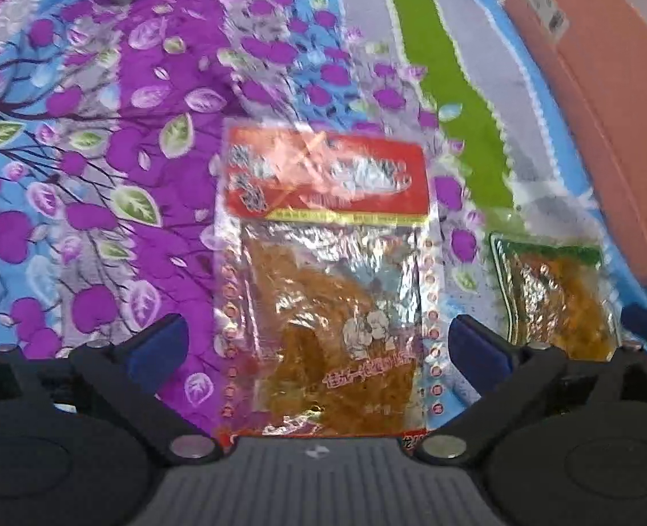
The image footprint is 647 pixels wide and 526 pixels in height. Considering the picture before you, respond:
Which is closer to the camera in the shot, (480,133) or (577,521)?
(577,521)

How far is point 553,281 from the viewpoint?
0.736 ft

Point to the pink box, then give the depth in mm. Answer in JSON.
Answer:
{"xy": [646, 113], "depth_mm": 217}

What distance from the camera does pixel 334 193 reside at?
205mm

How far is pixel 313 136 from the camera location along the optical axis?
0.21 m

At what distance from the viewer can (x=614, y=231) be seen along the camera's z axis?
0.853 feet

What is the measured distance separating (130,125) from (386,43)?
0.20 meters

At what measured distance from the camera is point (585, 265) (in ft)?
0.77

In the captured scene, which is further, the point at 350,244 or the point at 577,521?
the point at 350,244

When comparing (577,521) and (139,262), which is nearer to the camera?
(577,521)

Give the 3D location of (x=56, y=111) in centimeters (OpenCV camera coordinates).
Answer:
(-15.9, -8.6, 20.6)

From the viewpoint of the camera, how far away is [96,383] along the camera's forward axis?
0.08m

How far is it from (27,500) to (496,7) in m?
0.48

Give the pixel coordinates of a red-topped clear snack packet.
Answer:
[320,272]

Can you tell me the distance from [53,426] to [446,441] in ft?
0.22

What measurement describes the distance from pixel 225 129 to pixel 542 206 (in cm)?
20.5

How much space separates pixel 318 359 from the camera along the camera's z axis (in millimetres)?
183

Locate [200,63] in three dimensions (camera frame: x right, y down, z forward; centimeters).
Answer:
(-7.1, -11.4, 22.0)

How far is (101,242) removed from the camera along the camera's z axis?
7.22 inches
